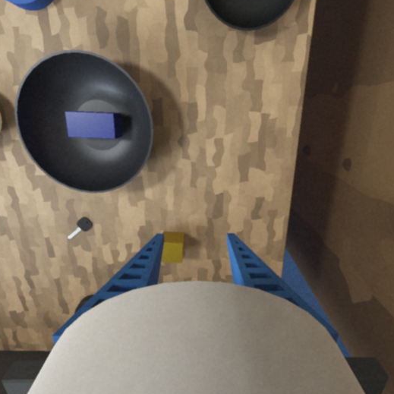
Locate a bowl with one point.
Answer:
(83, 92)

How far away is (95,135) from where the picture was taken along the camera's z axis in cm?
36.3

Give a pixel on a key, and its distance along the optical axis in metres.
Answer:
[83,225], 0.455 metres

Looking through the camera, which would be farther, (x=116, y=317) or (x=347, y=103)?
(x=347, y=103)

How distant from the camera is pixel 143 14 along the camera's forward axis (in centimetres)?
34.2

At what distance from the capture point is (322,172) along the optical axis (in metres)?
0.69

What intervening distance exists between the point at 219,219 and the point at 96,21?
0.36 meters

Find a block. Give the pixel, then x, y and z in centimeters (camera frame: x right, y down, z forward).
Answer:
(93, 124), at (-15.3, -10.7, 35.8)

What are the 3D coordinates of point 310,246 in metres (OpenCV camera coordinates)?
(0.361, 0.157, 0.770)

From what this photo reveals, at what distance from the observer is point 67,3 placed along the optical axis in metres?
0.34

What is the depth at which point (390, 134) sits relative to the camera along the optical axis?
1.448 feet

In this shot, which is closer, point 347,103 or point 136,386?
point 136,386

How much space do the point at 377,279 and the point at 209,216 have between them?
35.7 cm

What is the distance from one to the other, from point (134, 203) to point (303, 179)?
61.1cm

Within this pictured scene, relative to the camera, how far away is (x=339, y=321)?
615 millimetres

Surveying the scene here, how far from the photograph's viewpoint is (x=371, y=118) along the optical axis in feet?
1.61

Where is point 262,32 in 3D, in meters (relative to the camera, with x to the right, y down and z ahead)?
(0.094, -0.236, 0.347)

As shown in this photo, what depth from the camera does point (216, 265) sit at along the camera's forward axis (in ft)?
1.58

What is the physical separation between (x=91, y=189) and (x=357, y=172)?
546mm
